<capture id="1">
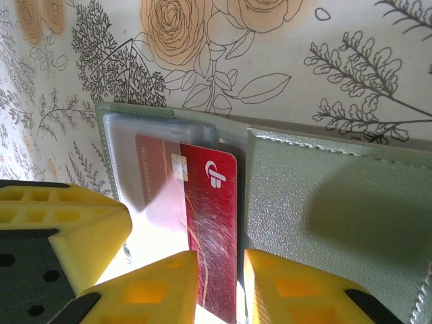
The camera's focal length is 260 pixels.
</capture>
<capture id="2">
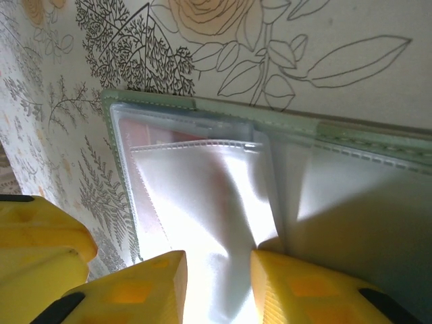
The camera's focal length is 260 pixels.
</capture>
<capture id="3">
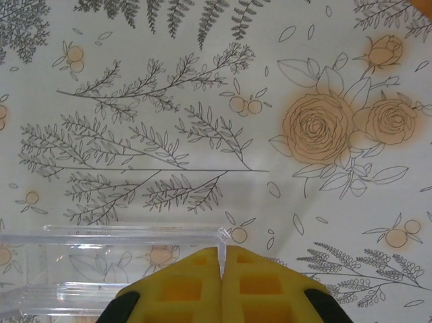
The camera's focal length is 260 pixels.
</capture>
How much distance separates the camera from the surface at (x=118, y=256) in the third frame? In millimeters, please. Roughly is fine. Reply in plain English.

It's 161 millimetres away.

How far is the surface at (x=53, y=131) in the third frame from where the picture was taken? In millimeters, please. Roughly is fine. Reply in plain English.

Somewhere near 164 millimetres.

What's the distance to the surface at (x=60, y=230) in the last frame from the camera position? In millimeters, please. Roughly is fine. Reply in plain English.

The depth is 164 millimetres.

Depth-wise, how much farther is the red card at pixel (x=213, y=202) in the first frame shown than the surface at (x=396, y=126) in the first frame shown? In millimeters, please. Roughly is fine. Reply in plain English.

Something like 36 millimetres.

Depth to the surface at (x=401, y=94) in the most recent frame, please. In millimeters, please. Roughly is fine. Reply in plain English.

Depth: 148 millimetres.

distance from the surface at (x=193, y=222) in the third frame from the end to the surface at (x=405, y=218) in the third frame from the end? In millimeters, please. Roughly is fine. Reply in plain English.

Estimated: 77 millimetres.

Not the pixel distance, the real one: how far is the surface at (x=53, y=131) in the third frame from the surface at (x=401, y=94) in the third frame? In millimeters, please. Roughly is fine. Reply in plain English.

~209 millimetres

